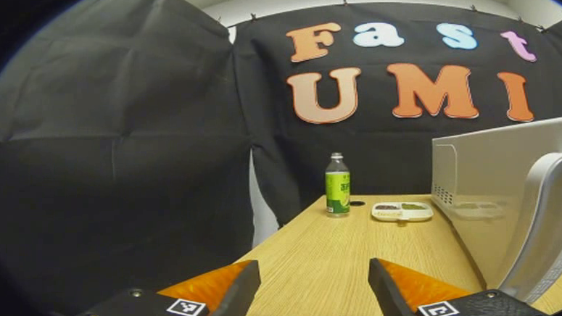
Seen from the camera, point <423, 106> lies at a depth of 0.786 meters.
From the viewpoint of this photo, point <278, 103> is 1.104 meters away.
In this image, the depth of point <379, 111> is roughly 0.868 meters.
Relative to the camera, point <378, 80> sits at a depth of 0.862 meters.
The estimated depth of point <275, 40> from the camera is 1.065 meters.
